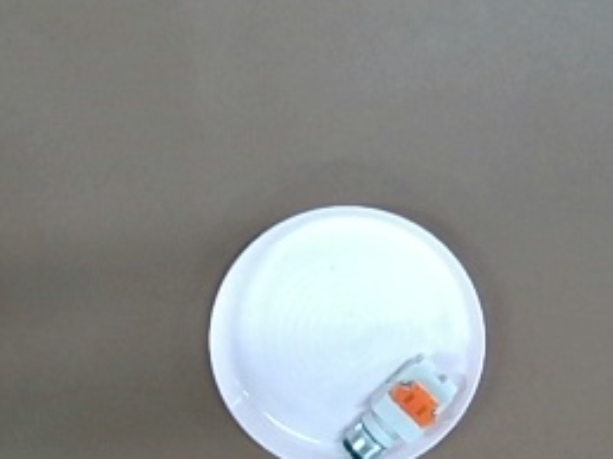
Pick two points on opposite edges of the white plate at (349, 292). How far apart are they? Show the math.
Physical size ~ 18.3 cm
Opposite edges: (211, 340), (484, 340)
Size in the image = 484 - 211 = 273 px
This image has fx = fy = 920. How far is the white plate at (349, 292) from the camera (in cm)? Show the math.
Depth = focal length * physical size / size in the image = 920 * 18.3 / 273 = 61.7 cm
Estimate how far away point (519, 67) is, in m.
0.61
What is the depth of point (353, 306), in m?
0.62
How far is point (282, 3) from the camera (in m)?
0.60
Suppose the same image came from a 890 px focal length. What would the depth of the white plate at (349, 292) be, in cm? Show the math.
Depth = focal length * physical size / size in the image = 890 * 18.3 / 273 = 59.7 cm
